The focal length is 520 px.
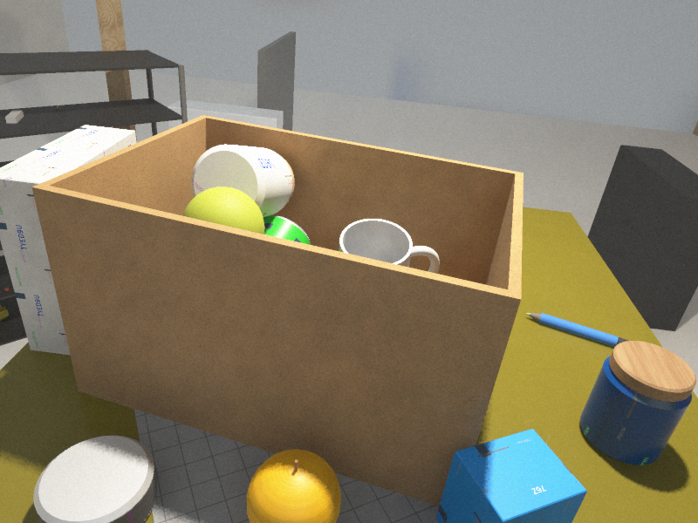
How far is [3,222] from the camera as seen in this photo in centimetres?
48.9

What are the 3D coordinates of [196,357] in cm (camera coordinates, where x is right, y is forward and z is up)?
(-13.1, 44.9, -8.3)

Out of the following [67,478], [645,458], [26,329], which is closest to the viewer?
[67,478]

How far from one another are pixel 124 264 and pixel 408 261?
10.41 inches

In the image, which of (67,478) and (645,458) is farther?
(645,458)

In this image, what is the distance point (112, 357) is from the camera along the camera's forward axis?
1.584 feet

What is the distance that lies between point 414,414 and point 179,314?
0.207 meters

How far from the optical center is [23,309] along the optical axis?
539 mm

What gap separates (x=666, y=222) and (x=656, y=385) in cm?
152.2

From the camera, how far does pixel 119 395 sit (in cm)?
50.6

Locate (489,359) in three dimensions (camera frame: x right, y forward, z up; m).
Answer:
(0.098, 0.363, -0.068)

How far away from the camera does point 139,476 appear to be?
406mm

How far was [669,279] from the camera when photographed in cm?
179.5

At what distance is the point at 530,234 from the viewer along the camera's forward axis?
0.943m

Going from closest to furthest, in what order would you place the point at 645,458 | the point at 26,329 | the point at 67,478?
the point at 67,478, the point at 645,458, the point at 26,329

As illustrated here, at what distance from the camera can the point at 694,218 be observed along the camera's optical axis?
1.680 metres

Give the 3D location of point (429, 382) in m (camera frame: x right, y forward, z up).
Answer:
(0.060, 0.387, -0.090)

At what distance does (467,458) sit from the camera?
38.9 centimetres

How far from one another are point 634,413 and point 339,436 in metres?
0.270

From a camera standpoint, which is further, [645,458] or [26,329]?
[26,329]

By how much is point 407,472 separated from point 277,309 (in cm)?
18.0

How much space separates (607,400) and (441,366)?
21.9 cm

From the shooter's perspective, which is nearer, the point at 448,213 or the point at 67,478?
the point at 67,478
